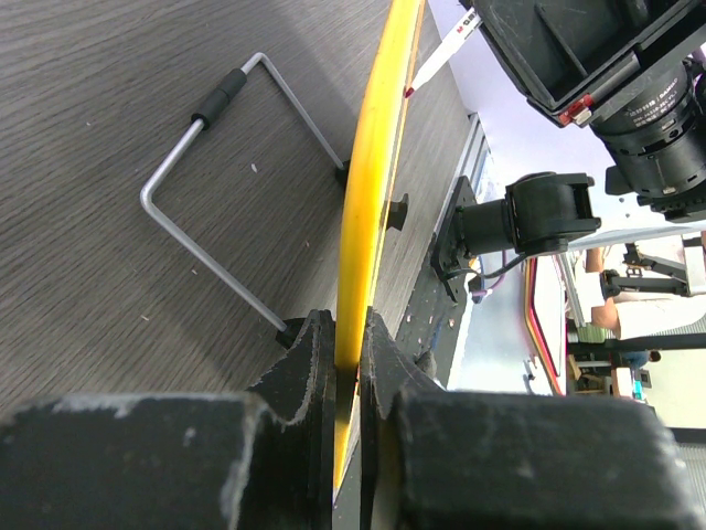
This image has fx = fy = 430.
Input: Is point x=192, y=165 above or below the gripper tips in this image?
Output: In the image, point x=192, y=165 is above the gripper tips.
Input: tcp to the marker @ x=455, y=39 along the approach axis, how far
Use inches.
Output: Looks like 7.1 in.
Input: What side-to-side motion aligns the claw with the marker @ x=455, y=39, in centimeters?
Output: 6.4 cm right, roughly.
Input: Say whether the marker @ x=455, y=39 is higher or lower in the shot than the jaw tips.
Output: In the shot, the marker @ x=455, y=39 appears higher than the jaw tips.
